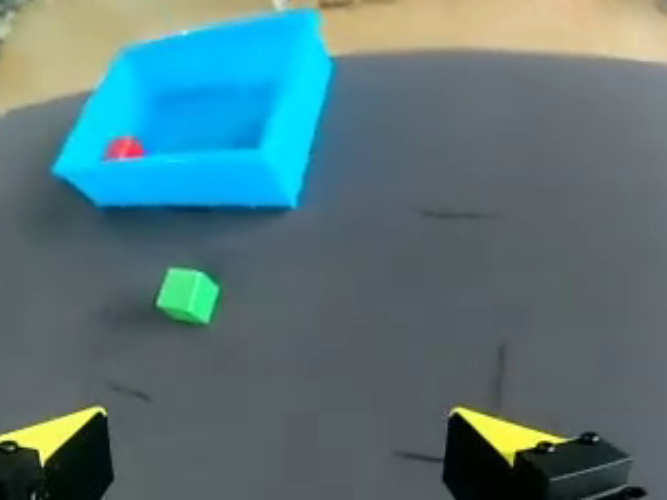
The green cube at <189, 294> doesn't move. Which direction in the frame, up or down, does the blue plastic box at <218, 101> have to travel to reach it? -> down
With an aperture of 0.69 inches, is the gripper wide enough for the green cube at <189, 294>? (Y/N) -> N
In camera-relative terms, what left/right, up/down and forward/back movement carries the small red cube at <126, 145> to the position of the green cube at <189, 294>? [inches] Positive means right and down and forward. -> +3.5, +5.3, -4.0
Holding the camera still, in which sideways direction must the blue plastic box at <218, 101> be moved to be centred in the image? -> right
